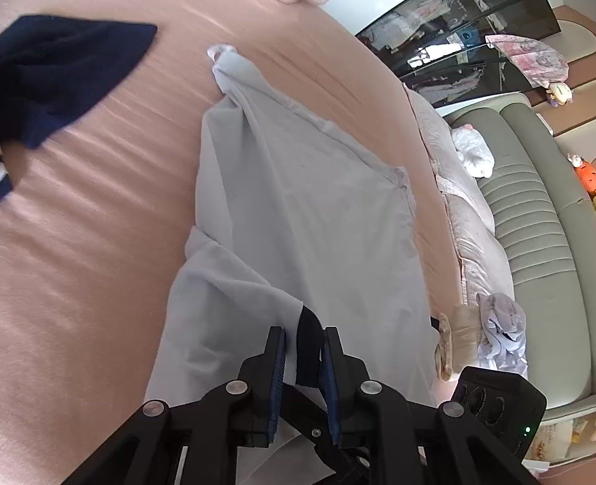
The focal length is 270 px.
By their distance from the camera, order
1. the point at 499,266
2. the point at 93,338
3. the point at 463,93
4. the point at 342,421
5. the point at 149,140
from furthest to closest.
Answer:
the point at 463,93 → the point at 499,266 → the point at 149,140 → the point at 93,338 → the point at 342,421

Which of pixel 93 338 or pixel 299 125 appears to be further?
pixel 299 125

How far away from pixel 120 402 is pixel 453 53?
232.7 centimetres

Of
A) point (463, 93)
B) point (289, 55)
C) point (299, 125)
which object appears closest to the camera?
point (299, 125)

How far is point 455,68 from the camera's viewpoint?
1517 mm

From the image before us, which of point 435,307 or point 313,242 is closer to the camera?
point 313,242

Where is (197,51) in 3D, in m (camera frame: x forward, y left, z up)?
(0.258, 0.122, 0.236)

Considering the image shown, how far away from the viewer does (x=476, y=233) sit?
2.248 ft

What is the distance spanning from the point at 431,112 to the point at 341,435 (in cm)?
123.0

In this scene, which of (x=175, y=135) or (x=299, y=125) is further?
(x=299, y=125)

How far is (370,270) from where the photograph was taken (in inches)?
11.21

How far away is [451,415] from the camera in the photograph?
0.189ft

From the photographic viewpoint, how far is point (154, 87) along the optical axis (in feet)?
0.661

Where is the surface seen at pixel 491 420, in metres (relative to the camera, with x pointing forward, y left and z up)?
(0.095, -0.104, -0.092)

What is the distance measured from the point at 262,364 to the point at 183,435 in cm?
3.7

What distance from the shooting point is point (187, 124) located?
213 millimetres

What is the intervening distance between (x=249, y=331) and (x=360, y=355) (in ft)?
0.424

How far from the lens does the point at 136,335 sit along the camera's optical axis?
132 millimetres

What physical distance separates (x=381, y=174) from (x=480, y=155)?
2.739 ft

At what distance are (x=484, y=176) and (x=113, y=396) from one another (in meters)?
1.260

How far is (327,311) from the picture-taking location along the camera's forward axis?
0.717 feet

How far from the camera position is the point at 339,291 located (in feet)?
0.783

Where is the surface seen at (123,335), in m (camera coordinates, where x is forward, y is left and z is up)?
(0.126, 0.100, -0.051)
